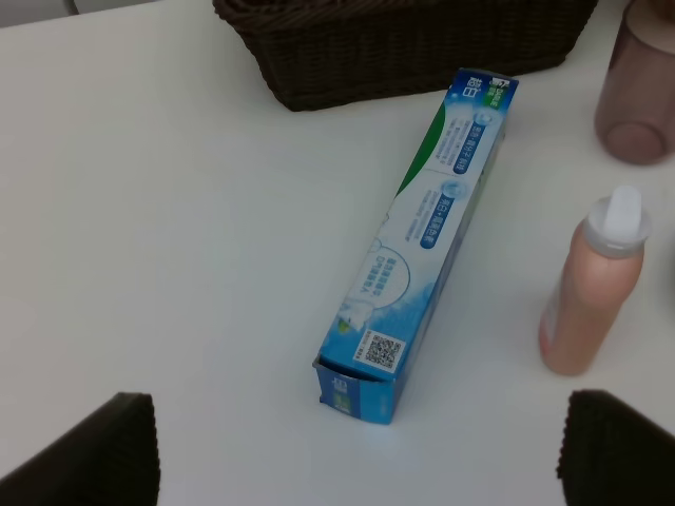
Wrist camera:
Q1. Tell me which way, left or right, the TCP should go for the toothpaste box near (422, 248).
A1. right

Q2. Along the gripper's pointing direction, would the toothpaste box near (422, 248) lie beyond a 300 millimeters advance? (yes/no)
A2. No

